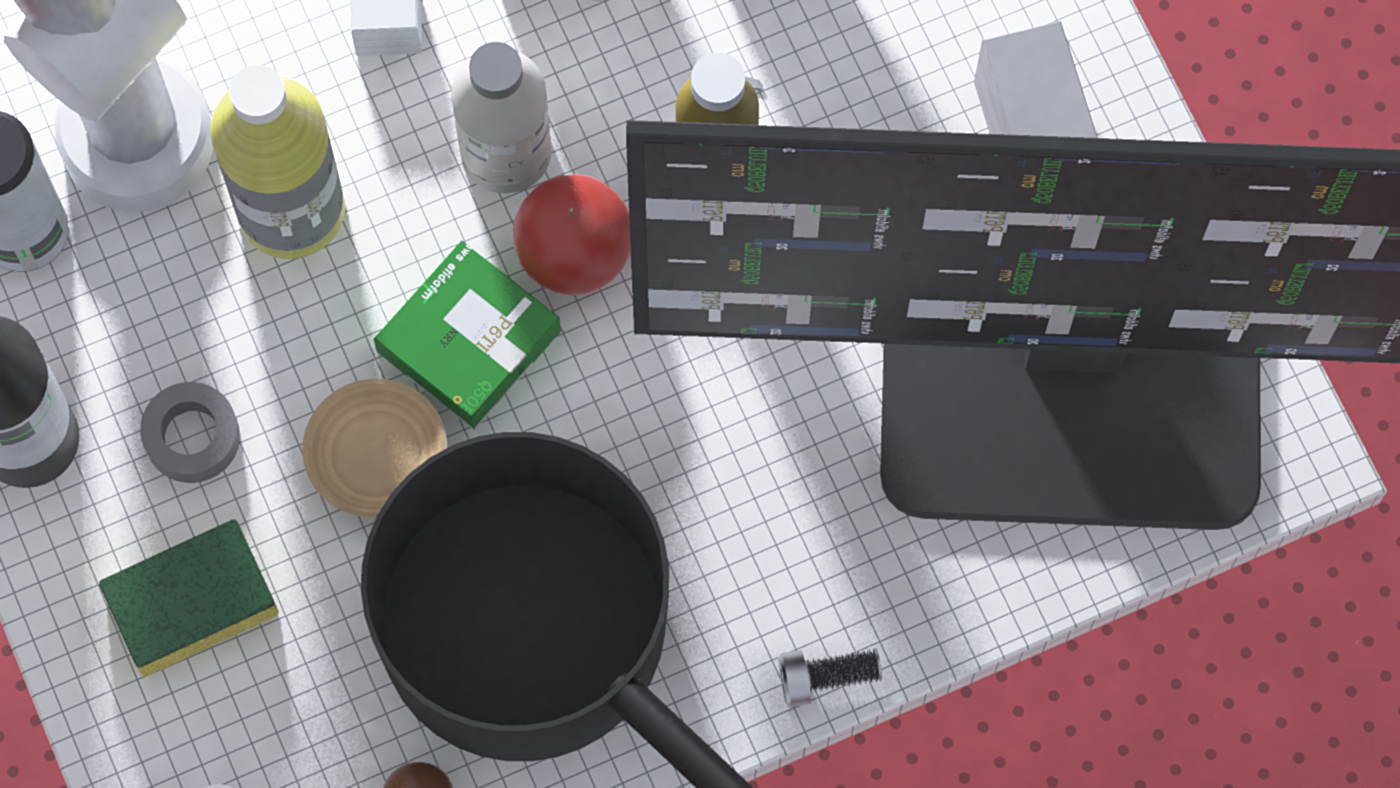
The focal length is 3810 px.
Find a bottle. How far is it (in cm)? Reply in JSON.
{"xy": [278, 163], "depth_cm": 211.7}
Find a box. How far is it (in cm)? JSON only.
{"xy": [467, 334], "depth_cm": 220.8}
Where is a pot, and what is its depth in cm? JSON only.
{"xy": [526, 603], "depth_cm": 218.5}
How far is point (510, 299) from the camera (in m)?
2.215
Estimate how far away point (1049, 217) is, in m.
1.944
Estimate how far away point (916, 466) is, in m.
2.204
